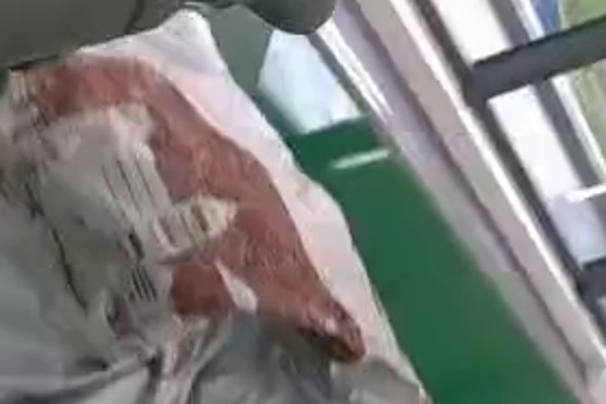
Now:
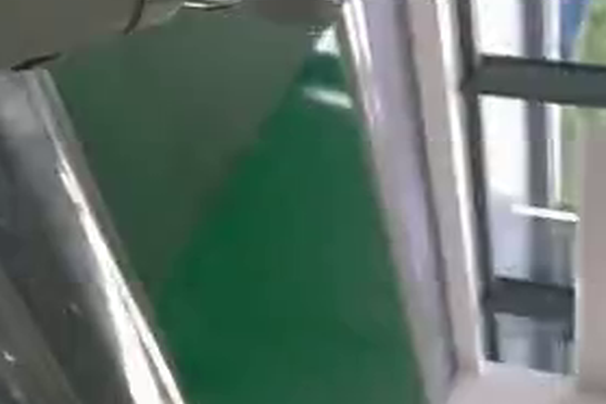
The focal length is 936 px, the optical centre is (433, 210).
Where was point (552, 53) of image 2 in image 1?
[537, 34]
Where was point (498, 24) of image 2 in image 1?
[476, 29]
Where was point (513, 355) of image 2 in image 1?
out of view
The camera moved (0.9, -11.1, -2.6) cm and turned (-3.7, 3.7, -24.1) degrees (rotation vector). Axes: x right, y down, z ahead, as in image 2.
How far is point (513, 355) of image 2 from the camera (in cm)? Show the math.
In image 1: out of view, so can't triangulate
Depth: about 381.2 cm
